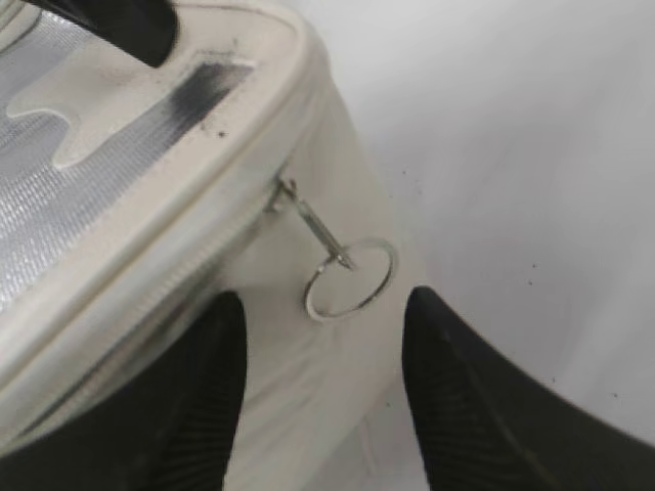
- viewer distance to the surface at <205, 414>: 8.7 cm
- the surface at <612, 366> depth (from camera): 19.2 cm
- the surface at <128, 419> depth from viewpoint: 7.0 cm
- depth of the surface at <200, 312>: 11.1 cm
- the surface at <102, 430> distance to camera: 6.8 cm
- the surface at <442, 448> depth value: 9.1 cm
- the surface at <134, 391> z-depth: 7.9 cm
